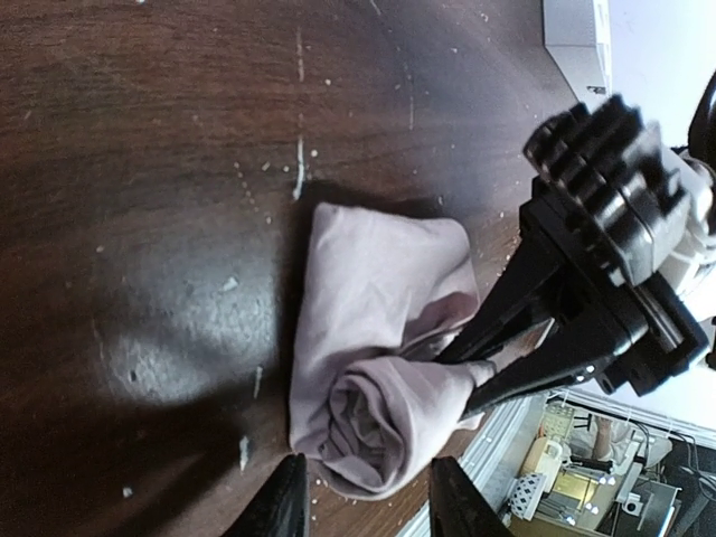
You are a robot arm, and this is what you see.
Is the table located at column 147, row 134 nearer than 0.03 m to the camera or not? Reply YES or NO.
NO
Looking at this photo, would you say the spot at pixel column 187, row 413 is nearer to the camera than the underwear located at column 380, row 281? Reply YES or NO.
YES
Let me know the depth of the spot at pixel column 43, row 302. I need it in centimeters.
5.0 cm, roughly.
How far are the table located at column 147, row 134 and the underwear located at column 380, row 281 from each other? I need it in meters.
Around 0.079 m, point to point.
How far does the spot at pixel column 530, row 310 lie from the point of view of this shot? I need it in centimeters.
Estimated at 15.2 cm.
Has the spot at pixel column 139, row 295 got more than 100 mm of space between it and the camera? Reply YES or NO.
NO
